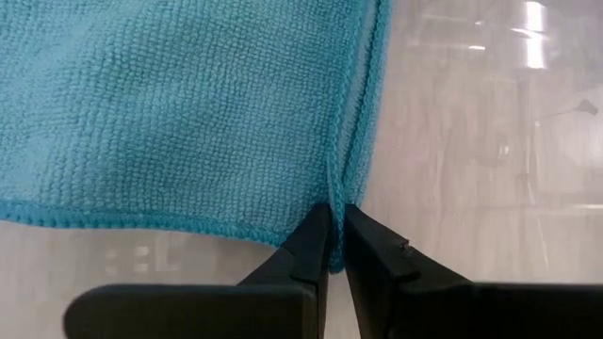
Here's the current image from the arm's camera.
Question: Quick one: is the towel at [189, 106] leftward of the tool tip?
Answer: Yes

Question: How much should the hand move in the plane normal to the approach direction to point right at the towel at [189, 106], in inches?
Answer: Left: 1.9 in / up: 1.6 in

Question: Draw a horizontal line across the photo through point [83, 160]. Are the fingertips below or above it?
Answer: Below

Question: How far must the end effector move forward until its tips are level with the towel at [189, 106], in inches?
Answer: ~0.3 in

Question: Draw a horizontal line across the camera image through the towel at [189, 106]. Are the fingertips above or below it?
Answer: Below

